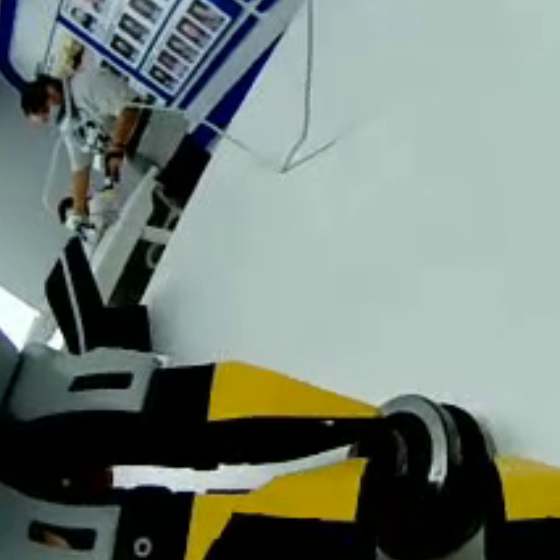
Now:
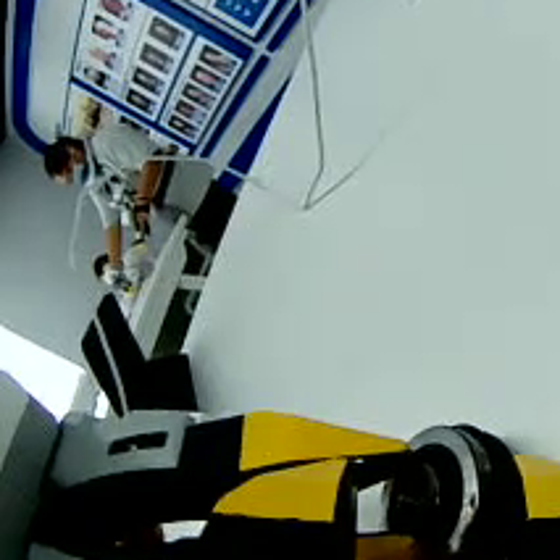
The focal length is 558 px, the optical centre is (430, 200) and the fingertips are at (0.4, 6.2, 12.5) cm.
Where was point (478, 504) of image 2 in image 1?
[445, 477]
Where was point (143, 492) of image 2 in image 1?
[103, 434]
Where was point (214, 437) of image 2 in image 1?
[181, 384]
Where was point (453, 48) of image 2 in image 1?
[453, 30]
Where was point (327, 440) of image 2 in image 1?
[300, 398]
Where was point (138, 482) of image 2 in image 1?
[98, 422]
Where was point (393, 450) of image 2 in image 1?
[363, 415]
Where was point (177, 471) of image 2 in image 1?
[141, 415]
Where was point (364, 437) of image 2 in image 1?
[335, 398]
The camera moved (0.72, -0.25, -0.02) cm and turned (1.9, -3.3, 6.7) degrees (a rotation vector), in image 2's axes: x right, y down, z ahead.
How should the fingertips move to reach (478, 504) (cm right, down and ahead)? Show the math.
Match in image 1: (445, 477)
Lens distortion: noticeable, but triangulation still works here
With the camera's turn undone = (445, 477) rotated by (-1.9, 3.3, -6.7) degrees = (512, 496)
Parallax in x = 512 - 478 = 34 px
Pixels from centre = 512 - 430 = 82 px
Depth = (focal length * move right - pixels from centre * move ahead) / parallax = (558 * 0.72 - 82 * (-0.02)) / 34 = (401.76 - (-1.64)) / 34 = 403.4 / 34 = 11.9 cm
Right of the camera: about 1.1 cm
Down from the camera: about 7.3 cm
From the fingertips = (right, down, depth) - fingertips = (1.1, 7.3, 11.9) - (0.4, 6.2, 12.5) = (0.7, 1.1, -0.6) cm
Between the fingers? maybe
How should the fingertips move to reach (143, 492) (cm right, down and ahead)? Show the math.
Match in image 1: (103, 434)
Lens distortion: too large to triangulate
Estimated depth: about 13.5 cm
Right of the camera: about -8.7 cm
Down from the camera: about 8.8 cm
From the fingertips = (right, down, depth) - fingertips = (-8.7, 8.8, 13.5) - (0.4, 6.2, 12.5) = (-9.1, 2.6, 1.0) cm
Between the fingers? no
